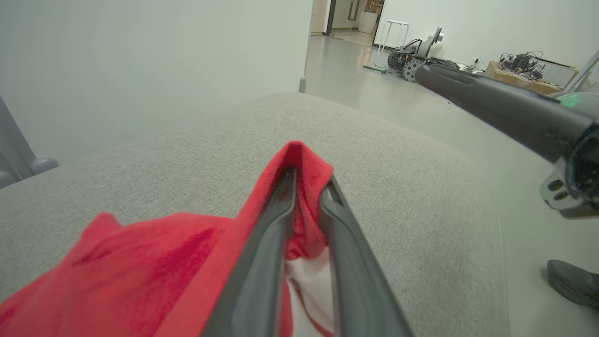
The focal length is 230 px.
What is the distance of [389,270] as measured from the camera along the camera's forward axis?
0.657ft

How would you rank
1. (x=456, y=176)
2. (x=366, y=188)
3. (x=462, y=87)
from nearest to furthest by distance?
(x=462, y=87) < (x=366, y=188) < (x=456, y=176)

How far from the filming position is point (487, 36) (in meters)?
2.653

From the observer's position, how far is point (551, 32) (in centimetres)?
229.5

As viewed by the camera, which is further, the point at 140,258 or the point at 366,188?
the point at 366,188

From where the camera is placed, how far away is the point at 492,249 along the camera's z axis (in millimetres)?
244

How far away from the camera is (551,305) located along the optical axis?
634 millimetres

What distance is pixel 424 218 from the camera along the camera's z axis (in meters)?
0.261

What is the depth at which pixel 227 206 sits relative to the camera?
8.93 inches

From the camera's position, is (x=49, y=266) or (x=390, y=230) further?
(x=390, y=230)

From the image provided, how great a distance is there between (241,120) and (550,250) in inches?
44.08

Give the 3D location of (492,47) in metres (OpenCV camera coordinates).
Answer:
(2.323, -1.368, 2.680)

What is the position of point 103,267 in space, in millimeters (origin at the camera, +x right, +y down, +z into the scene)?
(-148, 80, 166)

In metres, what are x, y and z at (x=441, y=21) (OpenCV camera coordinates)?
(1.772, -1.762, 2.820)

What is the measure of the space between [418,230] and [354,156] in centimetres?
13.4

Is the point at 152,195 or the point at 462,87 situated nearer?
the point at 462,87

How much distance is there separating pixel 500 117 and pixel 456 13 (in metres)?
3.603

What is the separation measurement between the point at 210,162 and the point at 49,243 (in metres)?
0.157

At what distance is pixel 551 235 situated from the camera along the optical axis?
2.650 ft

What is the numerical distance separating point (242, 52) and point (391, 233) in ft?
2.369

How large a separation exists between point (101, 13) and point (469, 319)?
711mm

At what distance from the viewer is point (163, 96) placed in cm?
59.0

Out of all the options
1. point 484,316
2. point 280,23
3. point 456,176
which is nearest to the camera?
point 484,316
